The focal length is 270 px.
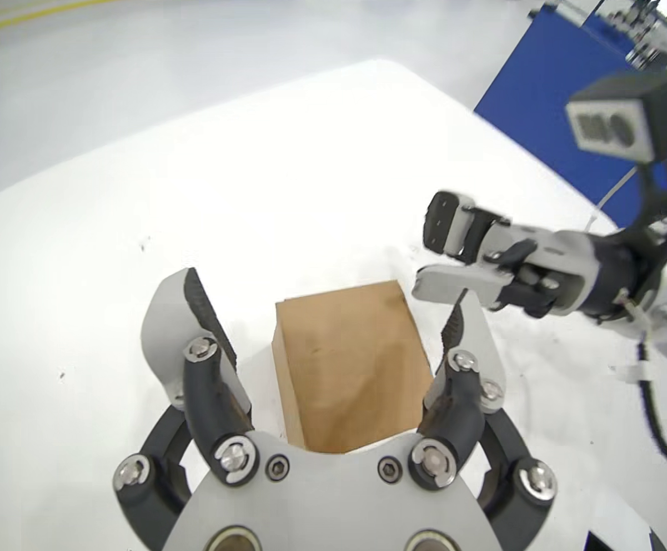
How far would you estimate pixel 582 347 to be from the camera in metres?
0.298

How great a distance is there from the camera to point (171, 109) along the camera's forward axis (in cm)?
122.0

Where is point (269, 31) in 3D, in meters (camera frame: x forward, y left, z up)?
(1.844, 0.455, 1.736)

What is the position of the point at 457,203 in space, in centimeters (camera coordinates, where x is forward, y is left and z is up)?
(23.1, -10.8, 6.2)

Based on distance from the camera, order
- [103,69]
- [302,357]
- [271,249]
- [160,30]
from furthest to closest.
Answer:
1. [160,30]
2. [103,69]
3. [271,249]
4. [302,357]

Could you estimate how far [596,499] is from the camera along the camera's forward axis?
212 millimetres

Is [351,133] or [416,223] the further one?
[351,133]

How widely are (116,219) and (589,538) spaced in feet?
1.685

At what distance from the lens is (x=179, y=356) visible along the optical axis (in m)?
0.076

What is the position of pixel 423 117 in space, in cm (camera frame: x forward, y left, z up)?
(46.2, -15.6, 27.5)

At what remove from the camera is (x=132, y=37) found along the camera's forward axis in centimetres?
143.9

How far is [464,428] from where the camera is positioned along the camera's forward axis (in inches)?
2.84

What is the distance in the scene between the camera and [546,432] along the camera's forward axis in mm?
234

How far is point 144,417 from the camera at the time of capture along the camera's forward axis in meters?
0.168

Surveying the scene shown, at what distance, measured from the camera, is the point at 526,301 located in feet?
0.495

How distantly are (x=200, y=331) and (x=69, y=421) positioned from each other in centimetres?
17.0

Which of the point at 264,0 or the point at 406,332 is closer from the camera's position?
the point at 406,332

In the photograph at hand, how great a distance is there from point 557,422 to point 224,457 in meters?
0.323

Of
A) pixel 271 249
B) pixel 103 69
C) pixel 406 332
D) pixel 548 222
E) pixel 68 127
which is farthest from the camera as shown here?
pixel 103 69

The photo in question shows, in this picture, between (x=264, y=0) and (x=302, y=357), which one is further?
(x=264, y=0)

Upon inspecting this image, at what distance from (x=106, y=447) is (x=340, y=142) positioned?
15.53 inches

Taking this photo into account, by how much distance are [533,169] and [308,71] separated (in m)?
1.733

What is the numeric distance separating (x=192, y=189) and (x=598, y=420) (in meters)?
0.487
